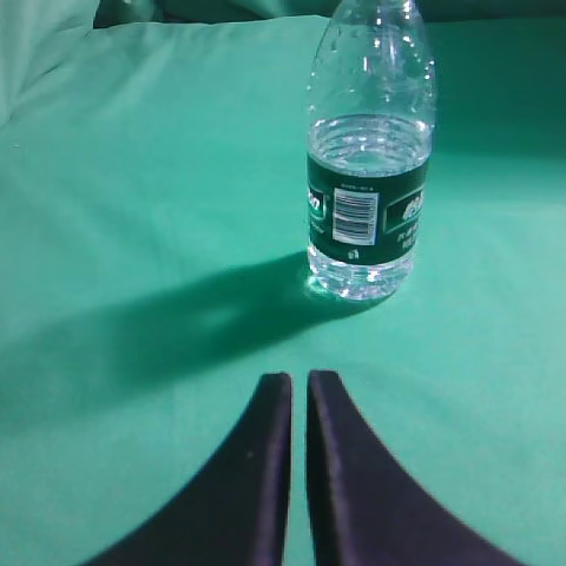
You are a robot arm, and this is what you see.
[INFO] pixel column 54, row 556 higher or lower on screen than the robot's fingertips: lower
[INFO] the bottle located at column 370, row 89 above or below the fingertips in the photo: above
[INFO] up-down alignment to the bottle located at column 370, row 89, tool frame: 0.053m up
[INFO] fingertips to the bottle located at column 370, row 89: 0.167m
